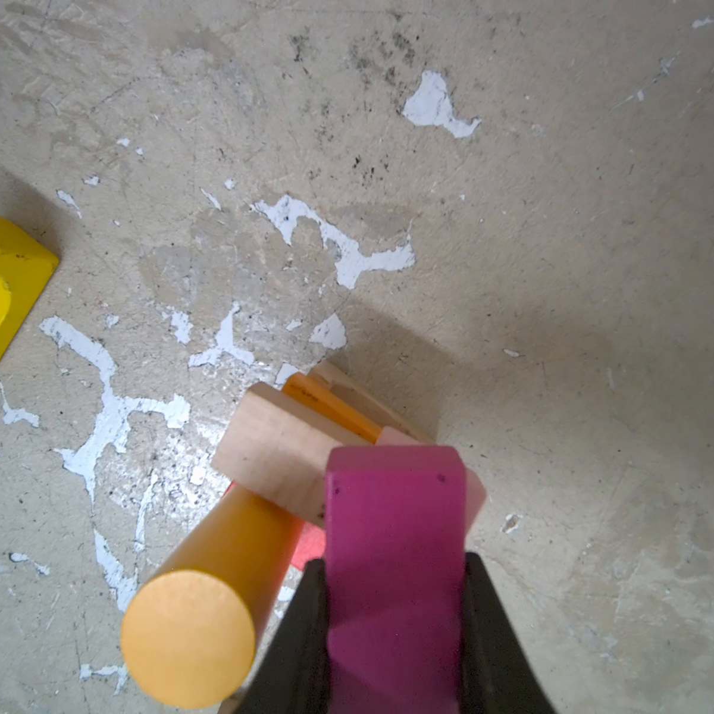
[request] Quick one: fingertip distance to the magenta block located at 394,525? In centimetres, please. Leave out the unit.
[reply] 2.3
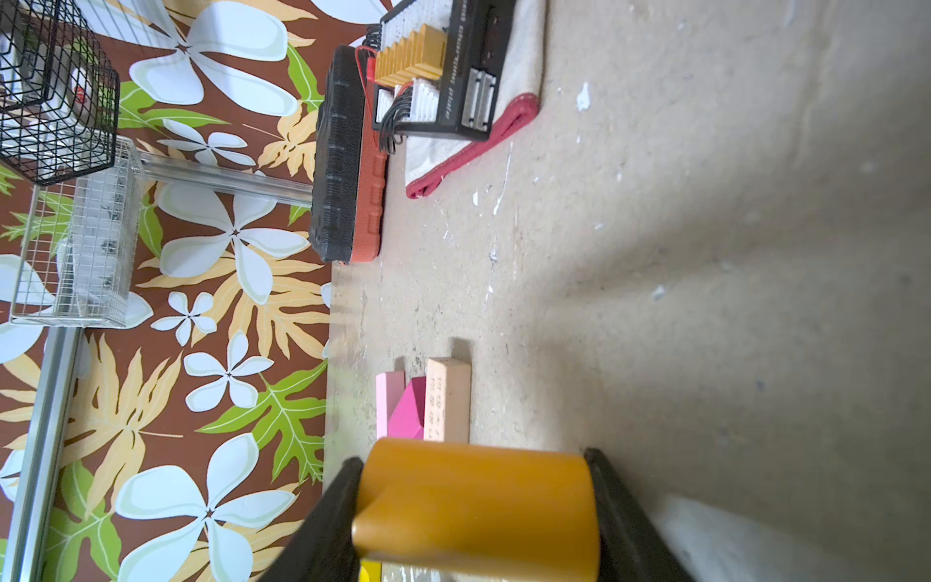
[request] Quick one: fingertip distance to the orange-yellow cylinder located at 473,503? In centimetres, please. Leave out the unit.
[reply] 1.9
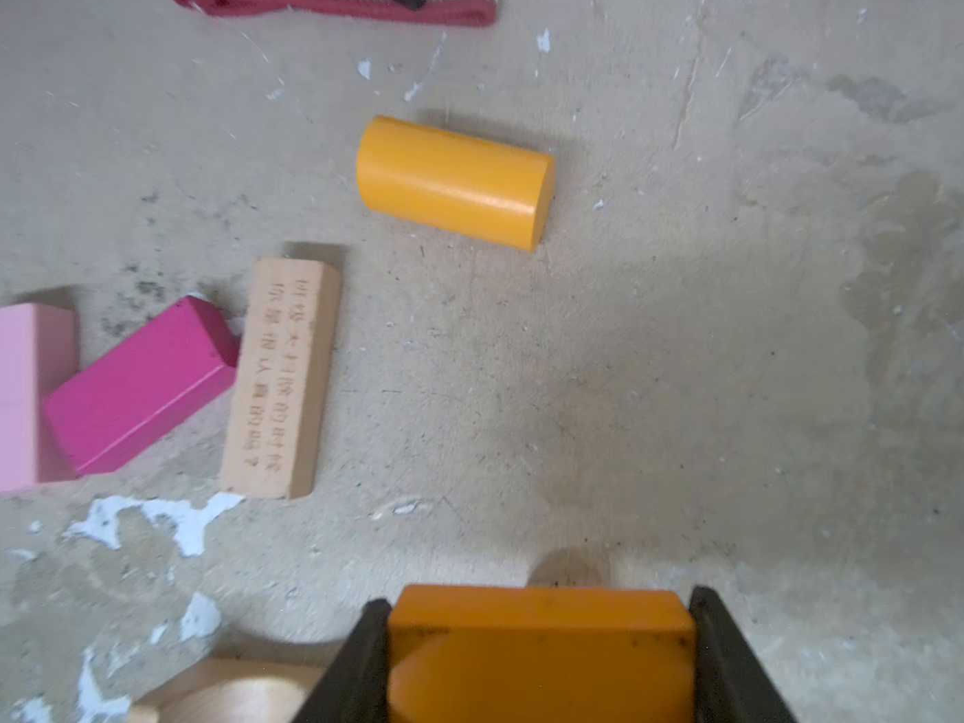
[request] Quick one: fingertip distance to the orange block located at 541,673? In centimetres, please. Leave out the unit.
[reply] 1.3
